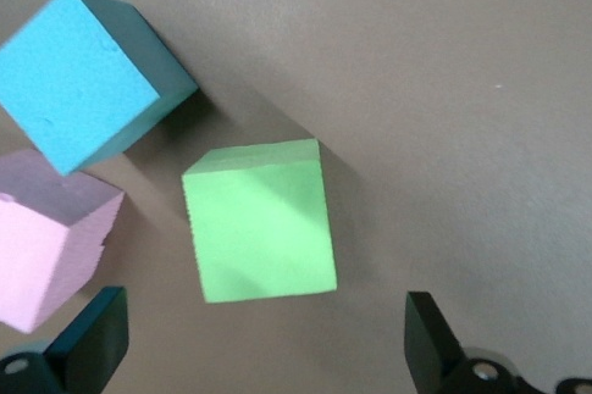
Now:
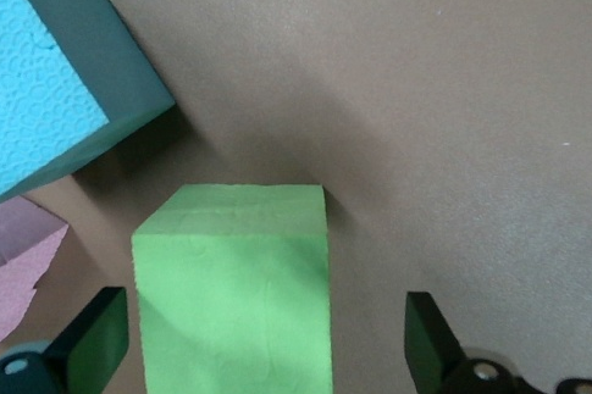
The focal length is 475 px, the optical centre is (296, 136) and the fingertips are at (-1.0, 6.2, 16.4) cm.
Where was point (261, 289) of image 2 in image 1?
[277, 204]
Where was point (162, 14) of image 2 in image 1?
[182, 20]
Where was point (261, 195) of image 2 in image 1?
[271, 148]
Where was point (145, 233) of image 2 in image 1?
[191, 173]
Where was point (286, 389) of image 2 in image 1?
[301, 277]
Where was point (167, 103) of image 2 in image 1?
[193, 87]
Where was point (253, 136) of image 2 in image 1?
[260, 106]
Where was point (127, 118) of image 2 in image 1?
[169, 96]
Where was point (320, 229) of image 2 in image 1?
[315, 157]
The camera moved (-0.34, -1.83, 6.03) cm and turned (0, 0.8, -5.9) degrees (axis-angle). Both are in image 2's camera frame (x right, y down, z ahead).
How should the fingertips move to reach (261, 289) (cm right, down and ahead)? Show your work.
In image 1: (277, 204)
Lens distortion: small
Corrected for the turn = (277, 204) rotated by (0, -0.8, 5.9) degrees = (263, 201)
Disparity in y = 201 - 289 = -88 px
Pixels from centre = 201 - 136 = 65 px
Depth = (focal length · move down - pixels from centre · move ahead) / disparity = (475 · (-1.83) - 65 · 6.03) / (-88) = (-869.25 - 391.95) / (-88) = -1261.2 / (-88) = 14.3 cm
Right of the camera = (x - centre x) · depth / focal length = (261 - 296) · 14.3 / 475 = -1.1 cm
Down from the camera = (y - centre y) · depth / focal length = (289 - 136) · 14.3 / 475 = 4.6 cm
Offset = (right, down, depth) - fingertips = (-1.1, 4.6, 14.3) - (-1.0, 6.2, 16.4) = (-0.1, -1.6, -2.1) cm
Between the fingers? maybe
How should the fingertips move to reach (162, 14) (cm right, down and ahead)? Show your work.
In image 1: (182, 20)
Lens distortion: small
Corrected for the turn = (182, 20) rotated by (0, -0.8, 5.9) degrees = (188, 8)
Disparity in x = 188 - 162 = 26 px
Pixels from centre = 188 - 296 = -108 px
Depth = (focal length · move right - pixels from centre · move ahead) / disparity = (475 · (-0.34) - (-108) · 6.03) / 26 = (-161.5 - (-651.24)) / 26 = 489.74 / 26 = 18.8 cm
Right of the camera = (x - centre x) · depth / focal length = (162 - 296) · 18.8 / 475 = -5.3 cm
Down from the camera = (y - centre y) · depth / focal length = (14 - 136) · 18.8 / 475 = -4.8 cm
Offset = (right, down, depth) - fingertips = (-5.3, -4.8, 18.8) - (-1.0, 6.2, 16.4) = (-4.3, -11.0, 2.4) cm
Between the fingers? no
